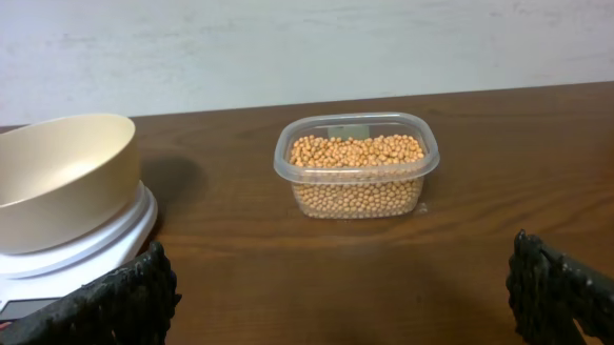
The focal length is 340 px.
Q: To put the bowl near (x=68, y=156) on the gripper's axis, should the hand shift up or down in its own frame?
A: You'd move down.
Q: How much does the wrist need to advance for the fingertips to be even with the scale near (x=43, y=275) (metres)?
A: About 0.145 m along the axis.
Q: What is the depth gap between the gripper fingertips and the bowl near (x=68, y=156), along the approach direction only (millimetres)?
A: 266 mm ahead.
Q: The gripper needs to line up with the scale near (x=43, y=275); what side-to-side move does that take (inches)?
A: Just about 9.7 in to the left.
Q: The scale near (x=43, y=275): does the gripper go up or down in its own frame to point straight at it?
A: It's down in the gripper's frame.
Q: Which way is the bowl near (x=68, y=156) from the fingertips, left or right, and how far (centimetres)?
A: From here, 29.5 cm to the left.
